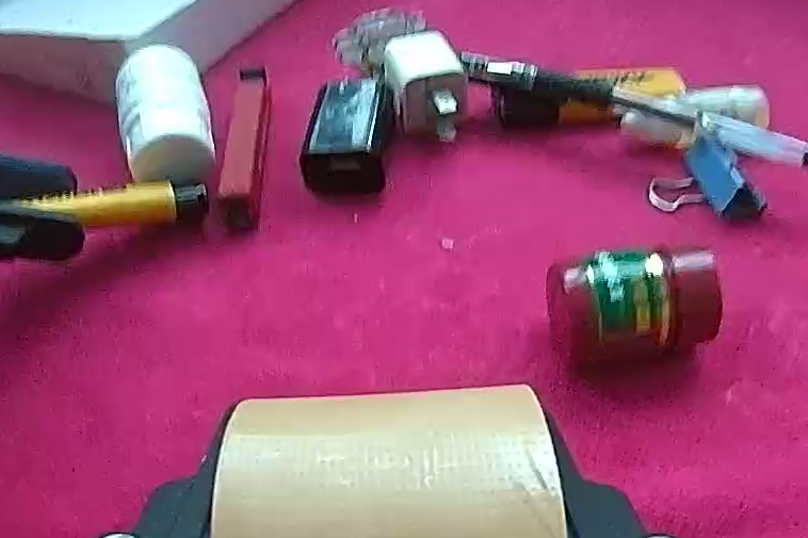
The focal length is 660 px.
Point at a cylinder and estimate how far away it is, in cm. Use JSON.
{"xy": [617, 306], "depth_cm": 15.5}
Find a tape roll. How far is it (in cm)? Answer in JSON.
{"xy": [386, 537], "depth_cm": 7.9}
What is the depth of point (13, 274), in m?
0.215
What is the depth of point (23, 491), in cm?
15.6
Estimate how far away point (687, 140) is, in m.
0.224
